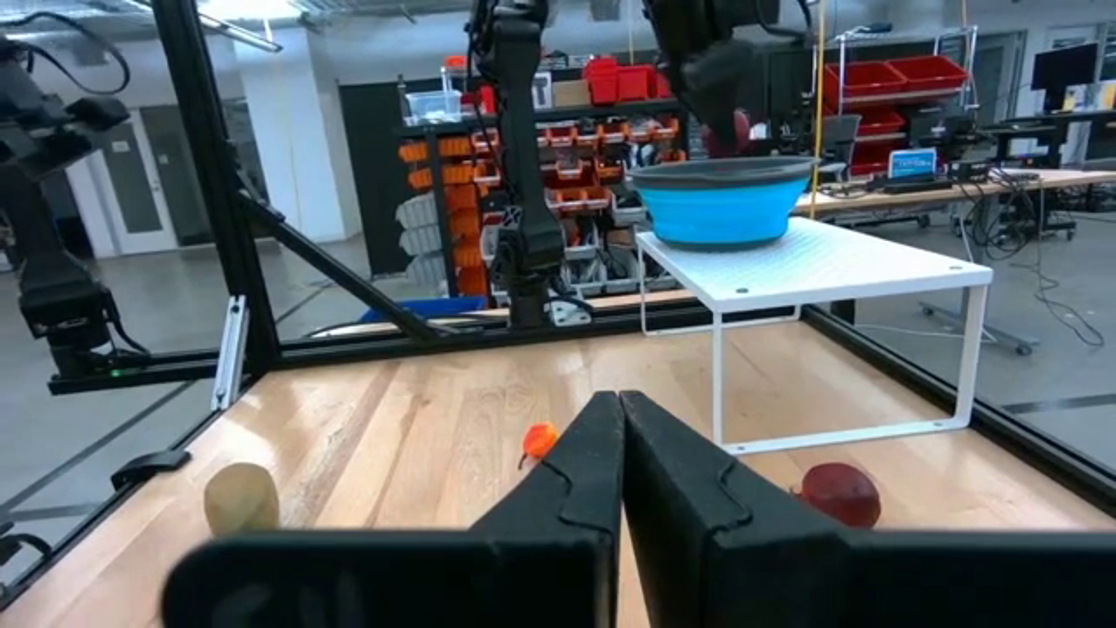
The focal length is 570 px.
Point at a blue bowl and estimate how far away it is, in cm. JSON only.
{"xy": [719, 203], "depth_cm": 53.1}
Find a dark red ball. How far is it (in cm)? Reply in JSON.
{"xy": [839, 489], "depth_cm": 35.1}
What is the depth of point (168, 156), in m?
4.709
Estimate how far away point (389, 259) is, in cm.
426.0
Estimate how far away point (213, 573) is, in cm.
3.5
